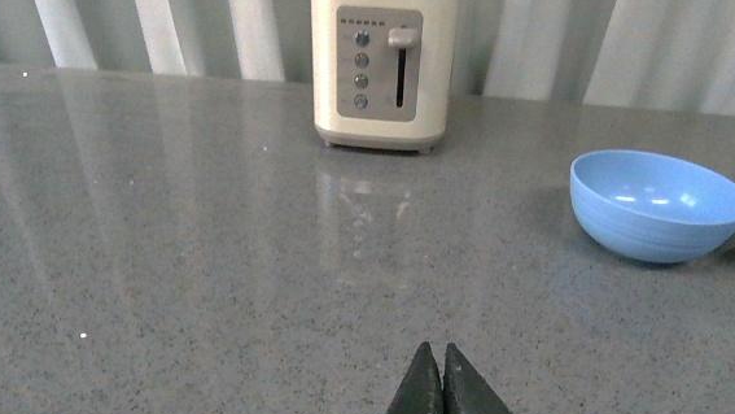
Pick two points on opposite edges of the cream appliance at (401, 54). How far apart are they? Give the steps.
Real size ≈ 14.3 cm
Endpoints: (312, 49), (452, 58)
Apparent size = sqrt((452 - 312)^2 + (58 - 49)^2) = 140 px
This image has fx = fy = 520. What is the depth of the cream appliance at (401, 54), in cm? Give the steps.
Depth = focal length * real size / apparent size = 520 * 14.3 / 140 = 53.1 cm
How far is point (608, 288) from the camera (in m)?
0.379
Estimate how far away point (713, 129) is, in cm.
71.9
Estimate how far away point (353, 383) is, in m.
0.293
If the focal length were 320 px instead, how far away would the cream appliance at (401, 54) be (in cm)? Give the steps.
Depth = focal length * real size / apparent size = 320 * 14.3 / 140 = 32.7 cm
